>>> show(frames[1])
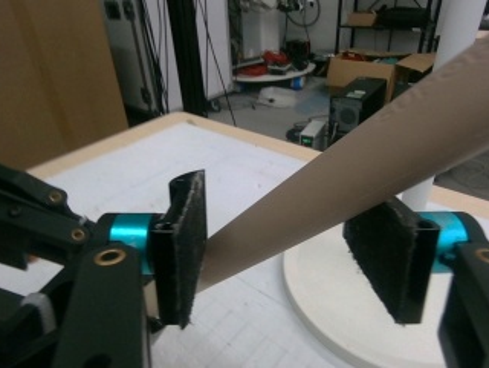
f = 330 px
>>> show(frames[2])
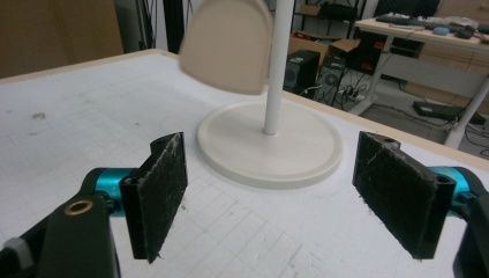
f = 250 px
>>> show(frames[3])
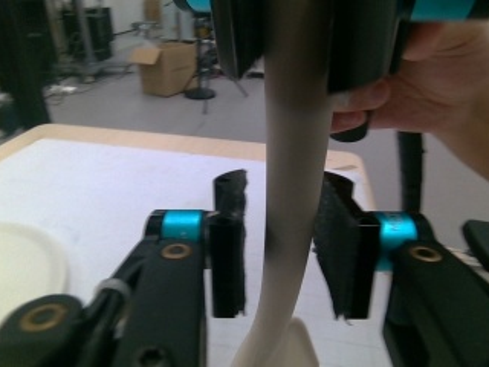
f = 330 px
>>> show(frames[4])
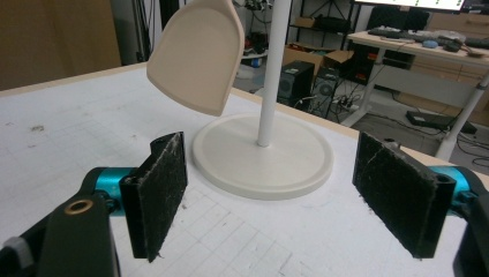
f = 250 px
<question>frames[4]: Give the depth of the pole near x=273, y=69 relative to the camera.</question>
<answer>32 centimeters</answer>
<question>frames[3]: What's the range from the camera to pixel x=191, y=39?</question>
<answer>359 centimeters</answer>
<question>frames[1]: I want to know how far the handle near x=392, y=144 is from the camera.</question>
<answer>7 centimeters</answer>
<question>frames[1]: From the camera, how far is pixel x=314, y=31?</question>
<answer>319 centimeters</answer>
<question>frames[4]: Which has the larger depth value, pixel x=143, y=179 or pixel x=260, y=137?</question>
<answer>Pixel x=260, y=137</answer>
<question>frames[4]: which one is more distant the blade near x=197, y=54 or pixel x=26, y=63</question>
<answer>Pixel x=26, y=63</answer>
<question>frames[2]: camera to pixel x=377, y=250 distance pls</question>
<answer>23 centimeters</answer>
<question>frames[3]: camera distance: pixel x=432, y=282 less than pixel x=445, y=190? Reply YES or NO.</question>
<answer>YES</answer>
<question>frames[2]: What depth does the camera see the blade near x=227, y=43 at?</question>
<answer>29 centimeters</answer>
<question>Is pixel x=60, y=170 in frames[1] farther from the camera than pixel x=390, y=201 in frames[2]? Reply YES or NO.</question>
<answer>YES</answer>
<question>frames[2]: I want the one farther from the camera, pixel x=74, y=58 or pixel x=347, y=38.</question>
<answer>Pixel x=347, y=38</answer>
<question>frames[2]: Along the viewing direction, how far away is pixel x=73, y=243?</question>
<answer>5 centimeters</answer>
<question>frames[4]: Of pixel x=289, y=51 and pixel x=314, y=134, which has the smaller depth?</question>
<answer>Pixel x=314, y=134</answer>
